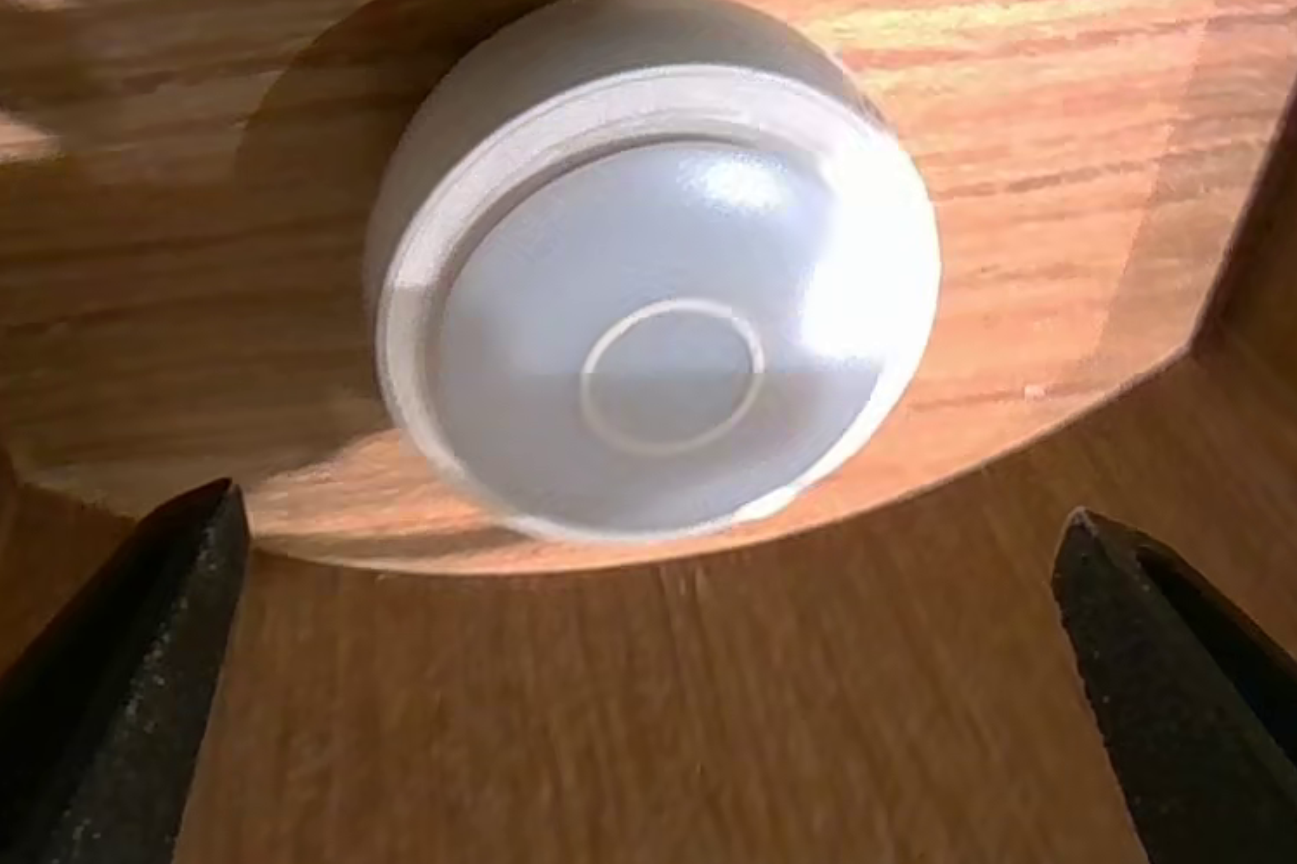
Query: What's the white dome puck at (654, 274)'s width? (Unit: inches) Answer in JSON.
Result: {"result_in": 3.0}
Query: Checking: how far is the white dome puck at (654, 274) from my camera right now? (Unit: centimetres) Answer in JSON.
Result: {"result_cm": 14.6}
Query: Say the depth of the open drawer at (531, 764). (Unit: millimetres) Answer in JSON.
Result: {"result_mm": 227}
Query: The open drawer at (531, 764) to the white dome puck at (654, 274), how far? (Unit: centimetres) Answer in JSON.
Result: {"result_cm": 11.4}
